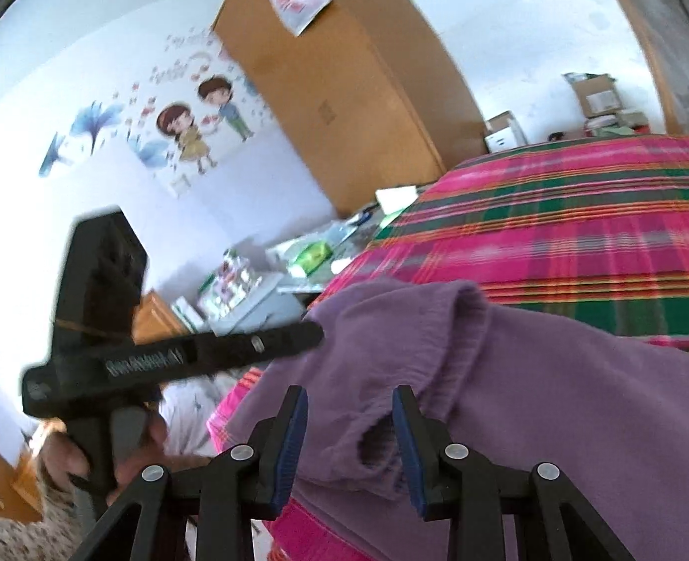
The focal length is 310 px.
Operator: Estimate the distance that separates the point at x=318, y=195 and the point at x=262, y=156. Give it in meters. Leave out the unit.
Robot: 0.40
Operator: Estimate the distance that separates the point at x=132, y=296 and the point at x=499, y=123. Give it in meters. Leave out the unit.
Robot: 1.58
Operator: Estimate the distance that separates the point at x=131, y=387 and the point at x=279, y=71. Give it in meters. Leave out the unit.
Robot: 1.60
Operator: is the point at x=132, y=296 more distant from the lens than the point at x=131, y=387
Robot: yes
